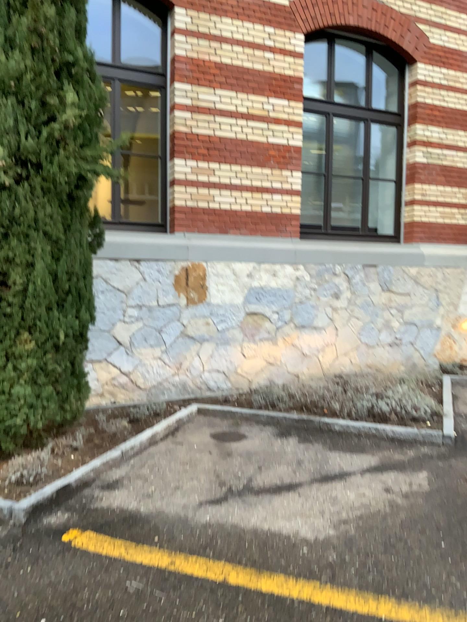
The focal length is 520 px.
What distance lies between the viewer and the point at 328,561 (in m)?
2.62

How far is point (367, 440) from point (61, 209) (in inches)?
119

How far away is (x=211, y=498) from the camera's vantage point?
10.9ft

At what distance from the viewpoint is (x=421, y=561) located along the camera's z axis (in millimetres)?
2605

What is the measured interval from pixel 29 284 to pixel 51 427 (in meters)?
1.14

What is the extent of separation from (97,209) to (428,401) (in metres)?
3.38

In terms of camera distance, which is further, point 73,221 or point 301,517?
point 73,221

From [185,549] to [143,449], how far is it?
57.4 inches

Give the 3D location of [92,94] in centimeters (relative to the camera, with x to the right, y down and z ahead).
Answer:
(-96, -143, 354)

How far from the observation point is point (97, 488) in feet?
11.2

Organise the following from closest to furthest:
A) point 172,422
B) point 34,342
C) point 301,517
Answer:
point 301,517 < point 34,342 < point 172,422

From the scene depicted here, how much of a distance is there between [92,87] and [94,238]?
3.49ft

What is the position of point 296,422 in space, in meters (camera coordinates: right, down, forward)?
(0.60, 1.10, 4.81)

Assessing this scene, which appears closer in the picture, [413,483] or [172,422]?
[413,483]

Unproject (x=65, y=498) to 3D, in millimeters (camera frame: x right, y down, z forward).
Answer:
(-1041, 1211, 3236)

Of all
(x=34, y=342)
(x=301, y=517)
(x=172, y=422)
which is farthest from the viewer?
(x=172, y=422)

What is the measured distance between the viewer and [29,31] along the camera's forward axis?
3184mm

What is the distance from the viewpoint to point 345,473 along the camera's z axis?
146 inches

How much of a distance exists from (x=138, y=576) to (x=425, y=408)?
3183mm

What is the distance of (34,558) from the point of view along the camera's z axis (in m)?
2.62

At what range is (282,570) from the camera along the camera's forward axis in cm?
254

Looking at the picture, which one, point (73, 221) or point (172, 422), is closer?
point (73, 221)

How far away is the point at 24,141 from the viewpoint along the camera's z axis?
10.6 feet
